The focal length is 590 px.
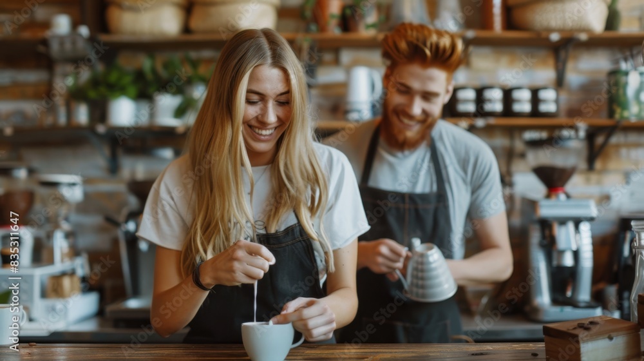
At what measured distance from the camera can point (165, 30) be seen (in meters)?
2.72

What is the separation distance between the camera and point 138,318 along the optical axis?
2.37m

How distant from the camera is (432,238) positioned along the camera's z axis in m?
2.04

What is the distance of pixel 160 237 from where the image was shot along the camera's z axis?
1369 mm

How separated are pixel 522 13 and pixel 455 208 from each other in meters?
1.19

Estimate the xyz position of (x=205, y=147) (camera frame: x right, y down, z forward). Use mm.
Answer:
(-276, -77, 1397)

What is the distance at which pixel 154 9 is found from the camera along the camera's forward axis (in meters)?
2.71

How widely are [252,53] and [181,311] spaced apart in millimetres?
591

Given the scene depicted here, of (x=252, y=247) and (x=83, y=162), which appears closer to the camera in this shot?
(x=252, y=247)

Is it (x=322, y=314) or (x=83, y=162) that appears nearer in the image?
(x=322, y=314)

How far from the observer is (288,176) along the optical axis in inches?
55.2

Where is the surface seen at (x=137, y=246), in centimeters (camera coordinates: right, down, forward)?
(-82, 29, 261)

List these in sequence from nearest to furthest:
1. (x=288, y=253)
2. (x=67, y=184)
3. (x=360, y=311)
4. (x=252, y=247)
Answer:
1. (x=252, y=247)
2. (x=288, y=253)
3. (x=360, y=311)
4. (x=67, y=184)

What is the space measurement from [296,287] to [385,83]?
3.18 feet

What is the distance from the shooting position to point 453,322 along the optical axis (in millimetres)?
1897

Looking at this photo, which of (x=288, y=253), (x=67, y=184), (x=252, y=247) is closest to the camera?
(x=252, y=247)

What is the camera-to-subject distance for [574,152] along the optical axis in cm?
292

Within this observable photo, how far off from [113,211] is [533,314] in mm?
2019

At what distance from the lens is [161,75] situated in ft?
9.20

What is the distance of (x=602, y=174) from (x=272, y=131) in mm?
2164

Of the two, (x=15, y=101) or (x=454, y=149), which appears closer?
(x=454, y=149)

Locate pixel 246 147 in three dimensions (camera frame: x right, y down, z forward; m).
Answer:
(-0.18, -0.08, 1.42)

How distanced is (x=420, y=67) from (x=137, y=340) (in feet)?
4.76
